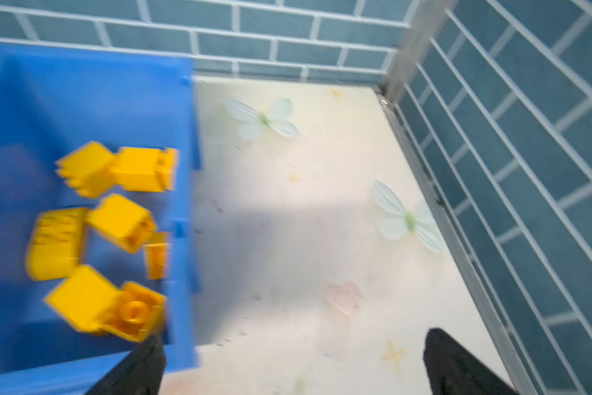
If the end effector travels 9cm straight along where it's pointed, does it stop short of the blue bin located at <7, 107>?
yes

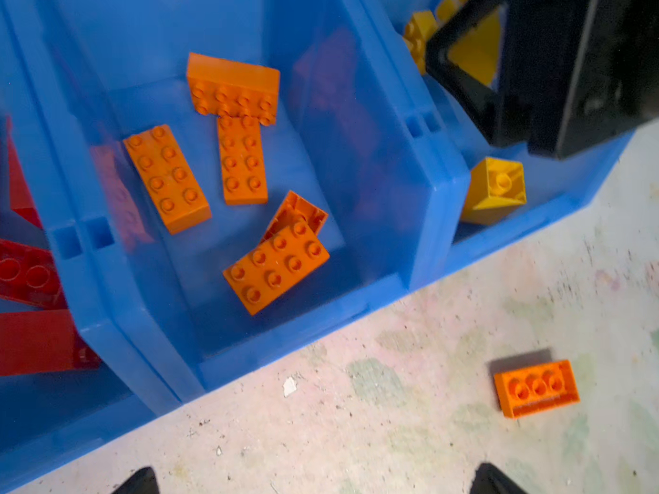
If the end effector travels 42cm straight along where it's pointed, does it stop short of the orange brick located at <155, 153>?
no

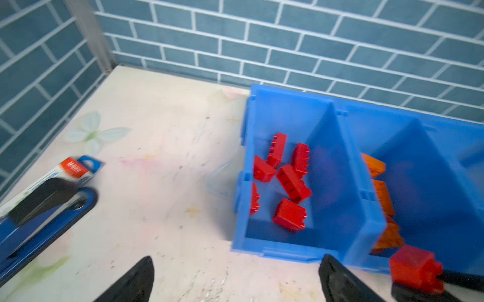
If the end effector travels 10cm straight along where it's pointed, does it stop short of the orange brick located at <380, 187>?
yes

